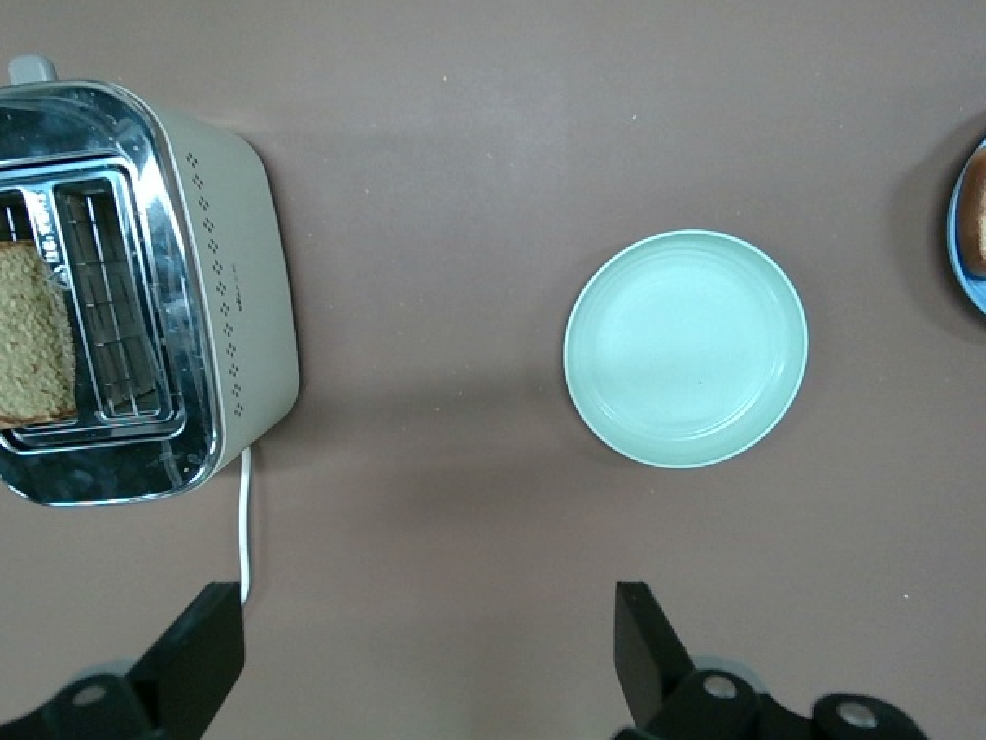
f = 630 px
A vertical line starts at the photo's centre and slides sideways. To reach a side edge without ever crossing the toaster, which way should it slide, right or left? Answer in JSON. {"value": "right"}
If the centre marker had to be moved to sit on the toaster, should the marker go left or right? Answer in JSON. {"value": "left"}
